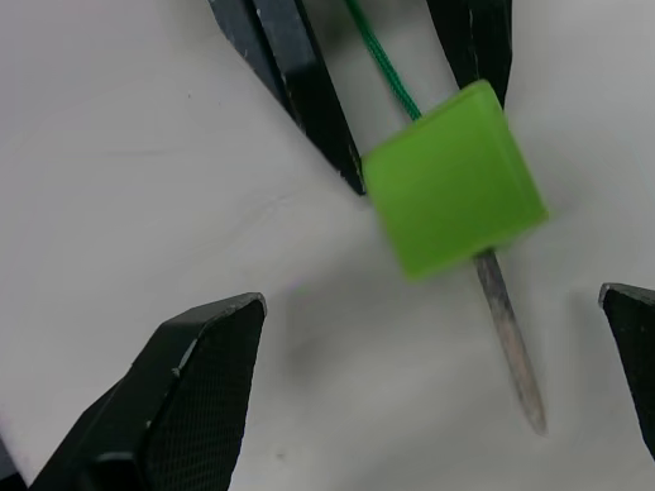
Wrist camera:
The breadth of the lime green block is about 1.3 in.
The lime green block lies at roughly 4.0 in from the camera.
